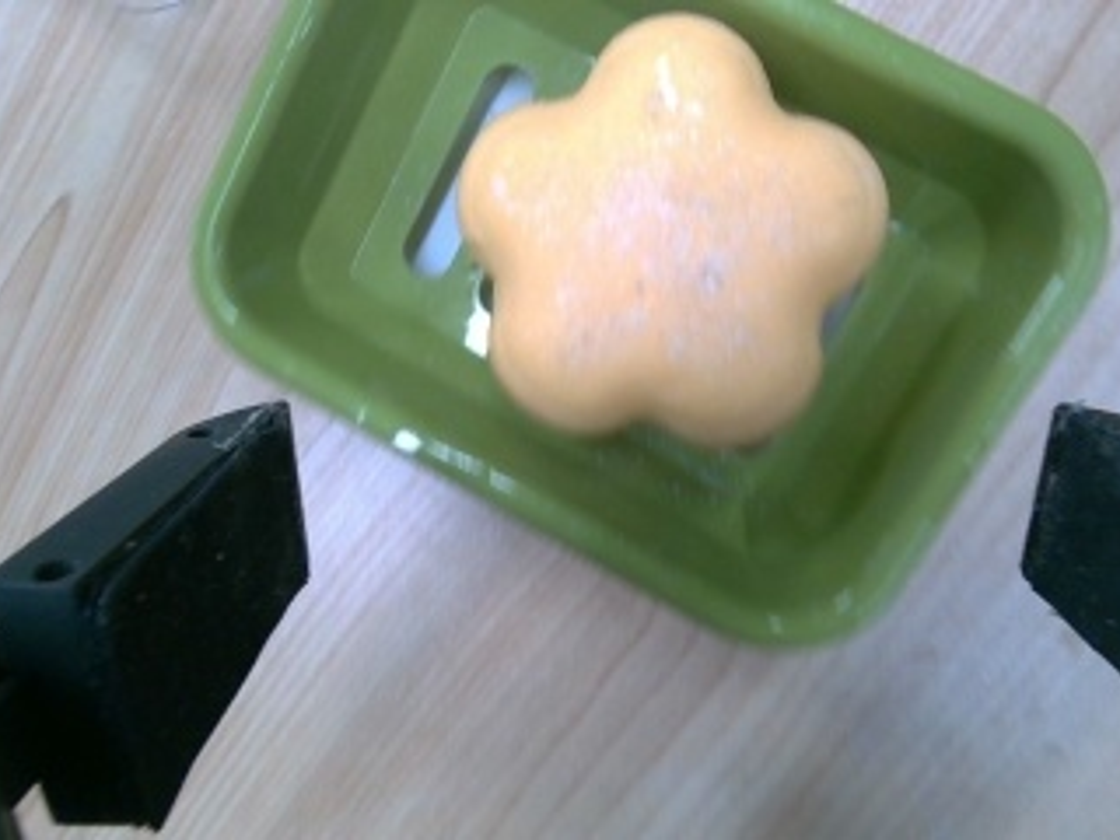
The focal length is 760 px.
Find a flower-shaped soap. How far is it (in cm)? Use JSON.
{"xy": [673, 208], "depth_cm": 10.7}
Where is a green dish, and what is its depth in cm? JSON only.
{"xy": [771, 533], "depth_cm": 14.2}
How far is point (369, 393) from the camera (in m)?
0.126
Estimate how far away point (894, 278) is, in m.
0.141
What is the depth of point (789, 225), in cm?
10.6
